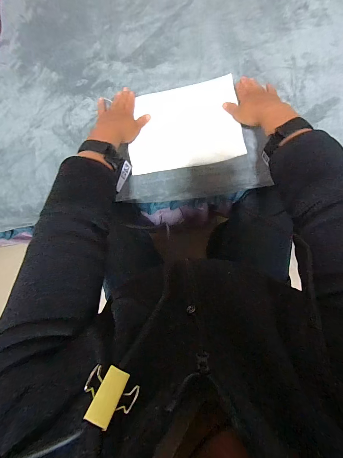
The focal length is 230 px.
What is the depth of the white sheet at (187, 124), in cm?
48.5
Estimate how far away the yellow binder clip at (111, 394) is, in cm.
15.6
